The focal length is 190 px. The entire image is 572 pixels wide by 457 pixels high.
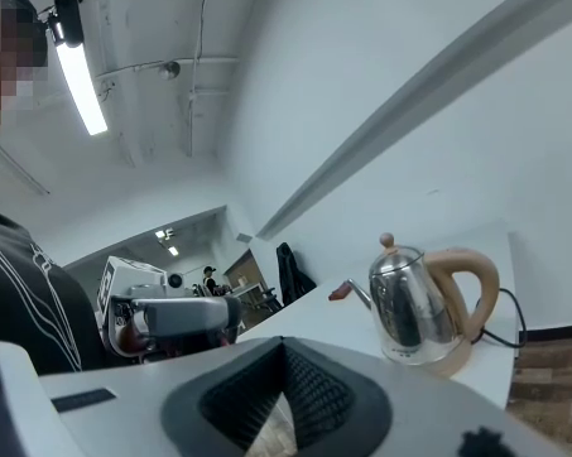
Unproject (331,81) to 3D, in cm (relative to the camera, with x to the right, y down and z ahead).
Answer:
(26.4, -86.3, 95.9)

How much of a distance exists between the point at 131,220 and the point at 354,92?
2.788m

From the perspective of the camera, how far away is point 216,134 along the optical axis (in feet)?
8.490

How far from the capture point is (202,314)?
13.4 centimetres

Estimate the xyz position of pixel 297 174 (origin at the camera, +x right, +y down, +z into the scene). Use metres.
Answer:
(0.090, -0.428, 1.495)

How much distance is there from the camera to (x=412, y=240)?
3.369 feet

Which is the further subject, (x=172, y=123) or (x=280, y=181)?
(x=172, y=123)

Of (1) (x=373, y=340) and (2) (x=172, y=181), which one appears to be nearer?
(1) (x=373, y=340)

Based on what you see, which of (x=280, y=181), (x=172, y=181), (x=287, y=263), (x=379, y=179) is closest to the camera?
(x=379, y=179)

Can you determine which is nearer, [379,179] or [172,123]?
[379,179]

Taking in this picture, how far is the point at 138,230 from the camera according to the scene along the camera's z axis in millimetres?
2143

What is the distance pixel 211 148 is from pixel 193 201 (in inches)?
36.92

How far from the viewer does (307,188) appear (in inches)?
65.10

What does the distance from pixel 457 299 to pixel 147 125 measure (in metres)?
3.051

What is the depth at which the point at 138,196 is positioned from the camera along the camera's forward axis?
225.5 cm

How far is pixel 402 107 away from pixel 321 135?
51.0 cm

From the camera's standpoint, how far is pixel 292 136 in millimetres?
1394

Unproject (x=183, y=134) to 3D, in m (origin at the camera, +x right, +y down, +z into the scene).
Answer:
(-1.474, -1.387, 2.449)

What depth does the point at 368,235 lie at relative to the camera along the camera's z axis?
1293mm

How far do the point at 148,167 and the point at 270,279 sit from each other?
2494 millimetres

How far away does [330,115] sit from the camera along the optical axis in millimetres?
1063

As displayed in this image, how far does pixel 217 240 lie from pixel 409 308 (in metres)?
4.813

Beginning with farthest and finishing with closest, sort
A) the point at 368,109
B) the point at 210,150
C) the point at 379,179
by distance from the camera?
the point at 210,150
the point at 379,179
the point at 368,109
